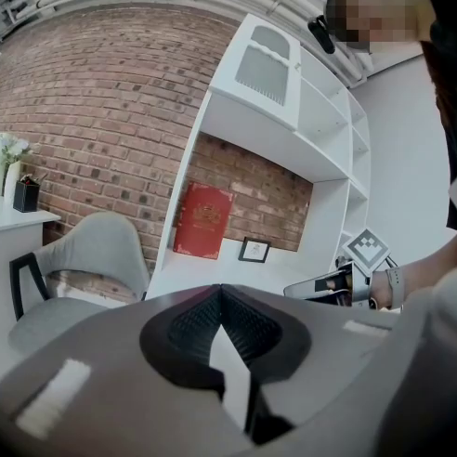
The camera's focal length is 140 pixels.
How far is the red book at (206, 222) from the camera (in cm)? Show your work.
True span ≈ 17.7 cm
Opposite edges: (180, 216), (225, 227)
Apparent span = √((225 − 180)² + (227 − 216)²) = 46 px
Depth = focal length × true span / apparent span = 140 × 17.7 / 46 = 53.9 cm
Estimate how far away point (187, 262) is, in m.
0.448
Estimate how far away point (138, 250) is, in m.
0.523
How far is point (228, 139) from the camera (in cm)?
57.2
